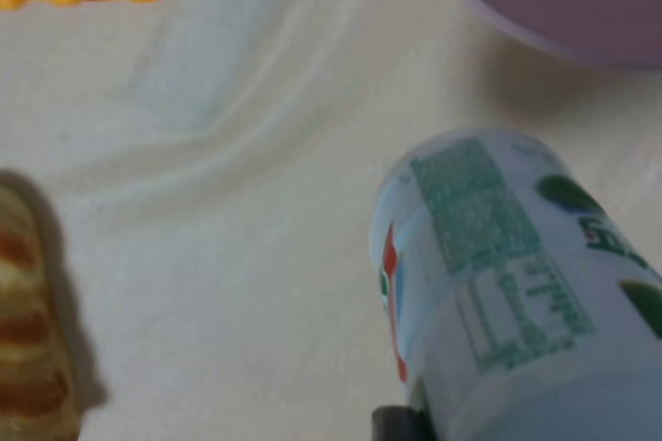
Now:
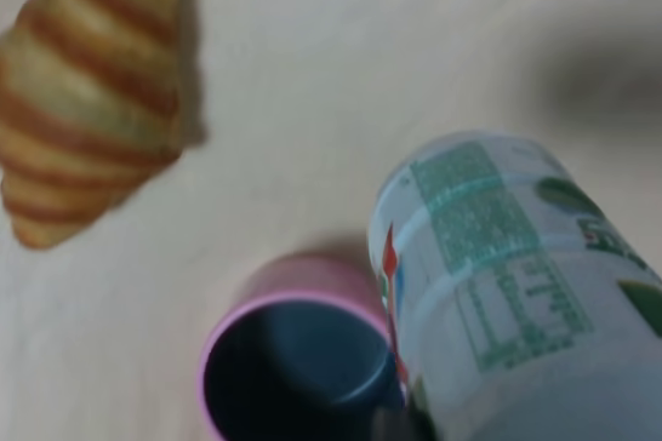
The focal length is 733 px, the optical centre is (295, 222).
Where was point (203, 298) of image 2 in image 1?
out of view
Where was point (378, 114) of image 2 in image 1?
[281, 345]
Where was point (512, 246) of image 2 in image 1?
moved
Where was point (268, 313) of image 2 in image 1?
out of view
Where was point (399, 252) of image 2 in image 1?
moved
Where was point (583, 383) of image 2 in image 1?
on the gripper
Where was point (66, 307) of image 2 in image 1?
out of view
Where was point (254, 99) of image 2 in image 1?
[149, 351]
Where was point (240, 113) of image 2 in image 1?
[138, 366]
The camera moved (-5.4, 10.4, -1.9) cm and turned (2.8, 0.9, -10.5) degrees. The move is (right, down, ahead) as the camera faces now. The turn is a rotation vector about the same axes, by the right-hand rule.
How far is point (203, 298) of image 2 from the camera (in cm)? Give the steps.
Match in image 1: out of view, so can't triangulate
Depth ≈ 33.1 cm
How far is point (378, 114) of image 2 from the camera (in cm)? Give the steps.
Match in image 1: (281, 345)
Lens distortion: small
Without the rotation = (281, 345) rotated by (-2.8, -0.9, 10.5) degrees = (244, 376)
Disparity in y = 376 - 114 = 262 px
Pixels from centre = 376 - 222 = 154 px
Depth = (focal length · move down - pixels from centre · move ahead) / disparity = (733 · 10.4 - 154 · (-1.9)) / 262 = (7623.2 - (-292.6)) / 262 = 7915.8 / 262 = 30.2 cm
